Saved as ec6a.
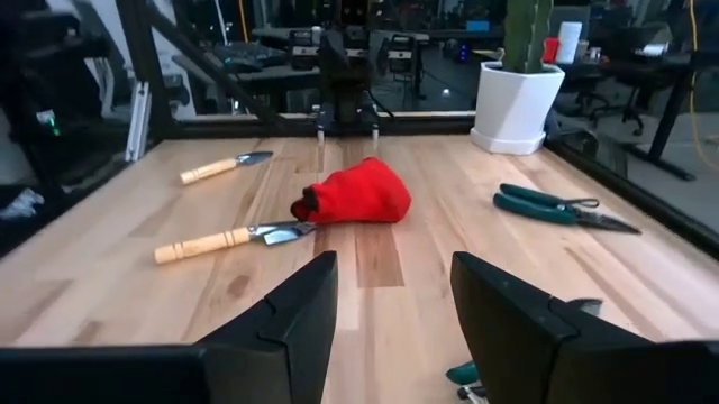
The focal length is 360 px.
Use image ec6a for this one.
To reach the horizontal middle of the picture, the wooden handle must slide right.
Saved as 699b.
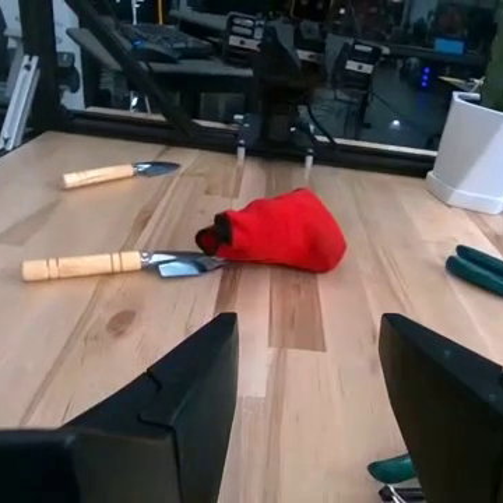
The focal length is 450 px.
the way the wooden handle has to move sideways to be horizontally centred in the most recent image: right.
